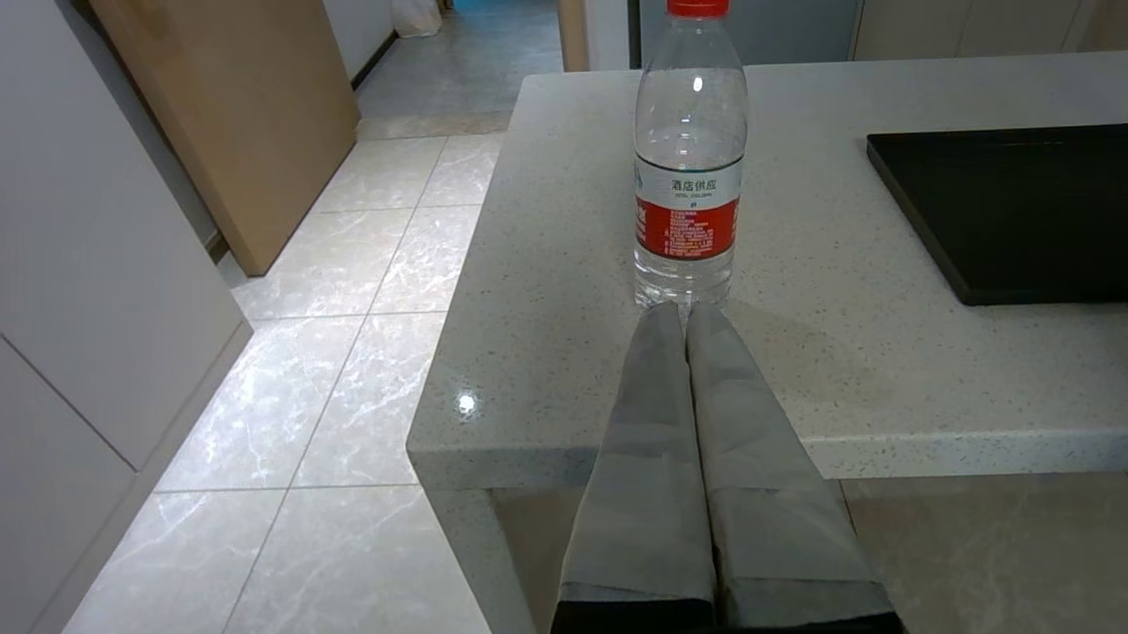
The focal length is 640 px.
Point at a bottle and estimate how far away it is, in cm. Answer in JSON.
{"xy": [695, 93], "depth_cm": 34.3}
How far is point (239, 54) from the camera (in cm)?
201.0
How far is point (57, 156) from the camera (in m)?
1.244
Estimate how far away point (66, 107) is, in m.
1.265
